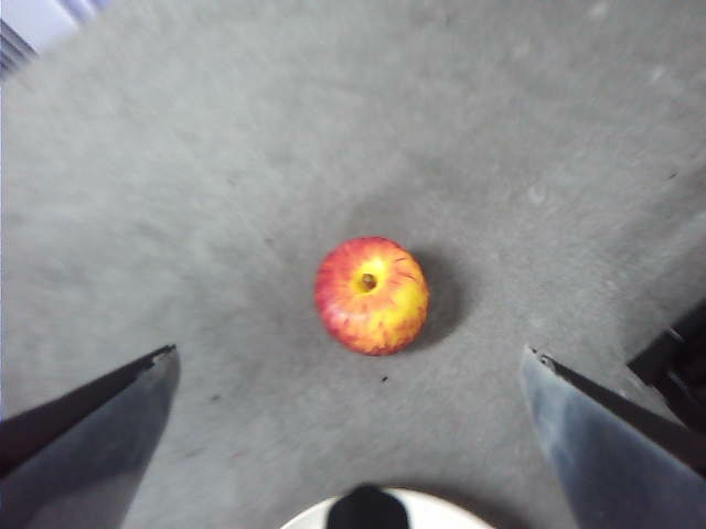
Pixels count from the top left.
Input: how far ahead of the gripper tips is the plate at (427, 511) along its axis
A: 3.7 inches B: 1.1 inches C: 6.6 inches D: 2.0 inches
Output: A
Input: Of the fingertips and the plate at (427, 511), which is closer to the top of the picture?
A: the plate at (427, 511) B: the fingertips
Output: B
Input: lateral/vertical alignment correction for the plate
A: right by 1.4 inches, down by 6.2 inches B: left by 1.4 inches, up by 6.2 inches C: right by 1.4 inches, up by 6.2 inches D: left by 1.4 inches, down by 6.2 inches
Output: A
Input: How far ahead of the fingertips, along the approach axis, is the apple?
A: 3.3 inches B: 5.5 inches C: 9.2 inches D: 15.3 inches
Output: B
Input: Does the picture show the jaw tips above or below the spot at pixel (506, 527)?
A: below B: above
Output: B
